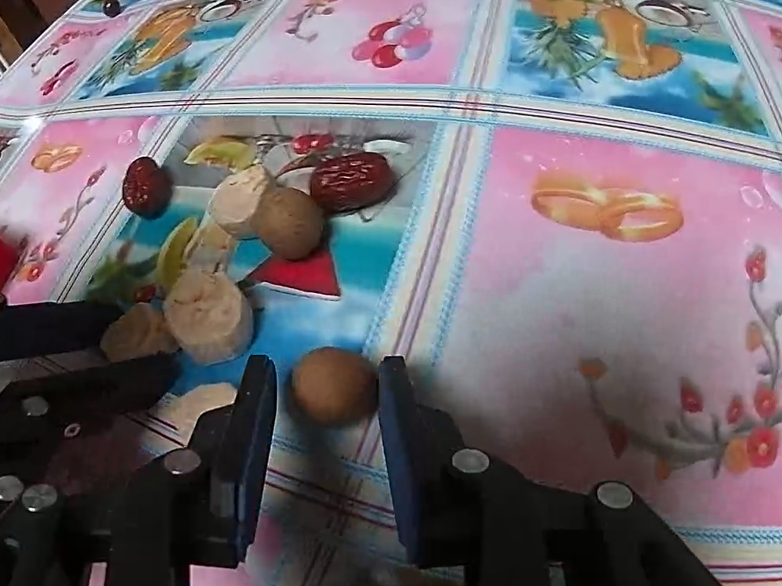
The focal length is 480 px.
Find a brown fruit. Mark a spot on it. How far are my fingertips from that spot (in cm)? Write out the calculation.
Where the fingertips would meet: at (329, 377), depth ≈ 12.9 cm
Brown fruit: at (333, 385), depth ≈ 11.6 cm
Ahead = object depth - fingertip depth = 11.6 - 12.9 = -1.3 cm
Right of the fingertips ≈ 0.1 cm
Down from the fingertips ≈ -0.2 cm
Straight-line distance = √(ahead² + right² + down²) = √((-1.3)² + 0.1² + (-0.2)²) = 1.3 cm
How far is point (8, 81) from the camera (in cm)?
36.8
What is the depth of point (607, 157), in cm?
14.9
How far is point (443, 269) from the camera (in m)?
0.143
